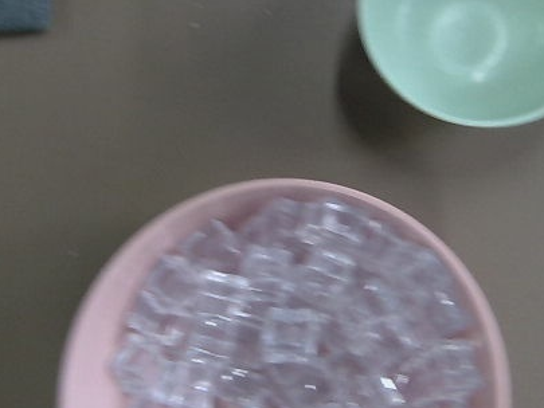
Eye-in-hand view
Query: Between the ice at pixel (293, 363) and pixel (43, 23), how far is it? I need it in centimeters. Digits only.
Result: 26
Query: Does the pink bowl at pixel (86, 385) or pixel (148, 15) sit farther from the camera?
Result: pixel (148, 15)
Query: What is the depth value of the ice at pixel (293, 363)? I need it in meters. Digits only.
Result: 0.33
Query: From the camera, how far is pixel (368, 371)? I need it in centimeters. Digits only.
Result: 32
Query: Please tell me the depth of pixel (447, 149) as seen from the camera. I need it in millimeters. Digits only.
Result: 376
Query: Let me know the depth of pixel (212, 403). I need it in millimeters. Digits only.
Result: 335
